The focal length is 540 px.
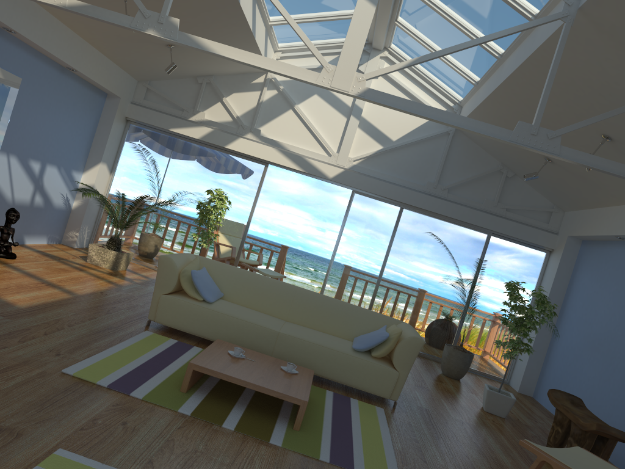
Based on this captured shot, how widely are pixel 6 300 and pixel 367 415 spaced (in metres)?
2.95

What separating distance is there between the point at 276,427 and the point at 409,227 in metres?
4.82

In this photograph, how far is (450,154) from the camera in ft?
25.3

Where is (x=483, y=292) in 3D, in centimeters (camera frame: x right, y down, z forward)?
(244, 83, 771)

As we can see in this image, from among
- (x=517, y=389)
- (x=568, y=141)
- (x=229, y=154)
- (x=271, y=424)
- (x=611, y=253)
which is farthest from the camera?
(x=229, y=154)

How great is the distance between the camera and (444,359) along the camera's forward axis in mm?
6810

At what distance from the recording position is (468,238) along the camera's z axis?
25.2ft

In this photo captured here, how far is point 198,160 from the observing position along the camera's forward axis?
7.93 metres

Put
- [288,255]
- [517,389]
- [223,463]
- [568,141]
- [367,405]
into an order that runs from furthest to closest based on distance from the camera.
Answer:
[288,255], [517,389], [568,141], [367,405], [223,463]

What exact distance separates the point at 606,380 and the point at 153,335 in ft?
15.0

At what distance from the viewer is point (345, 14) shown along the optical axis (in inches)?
267

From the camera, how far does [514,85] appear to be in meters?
5.35

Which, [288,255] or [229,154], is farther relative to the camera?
[288,255]

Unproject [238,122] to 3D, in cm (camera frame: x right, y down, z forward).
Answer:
(-108, -163, 789)

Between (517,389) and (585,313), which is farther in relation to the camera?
(517,389)

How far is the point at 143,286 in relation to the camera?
21.1ft

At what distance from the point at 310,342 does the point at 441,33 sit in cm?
391

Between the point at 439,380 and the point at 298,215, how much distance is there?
846cm

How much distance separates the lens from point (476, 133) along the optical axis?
375 cm

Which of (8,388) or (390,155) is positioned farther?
(390,155)

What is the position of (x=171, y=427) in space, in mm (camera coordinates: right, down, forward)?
(-764, 1046, 2940)

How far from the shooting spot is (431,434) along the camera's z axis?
425 cm

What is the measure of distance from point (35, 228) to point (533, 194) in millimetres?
6703
